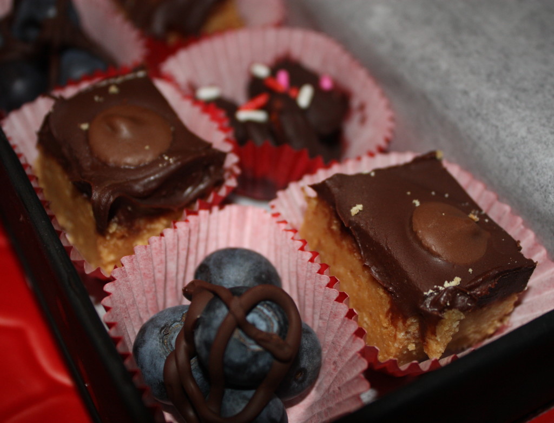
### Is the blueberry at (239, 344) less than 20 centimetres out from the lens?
yes

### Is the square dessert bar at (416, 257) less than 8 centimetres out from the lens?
no

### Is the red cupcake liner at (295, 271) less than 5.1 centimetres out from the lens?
no

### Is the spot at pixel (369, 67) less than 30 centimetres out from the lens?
yes

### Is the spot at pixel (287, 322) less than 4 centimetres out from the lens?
no

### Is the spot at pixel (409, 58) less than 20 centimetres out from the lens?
yes

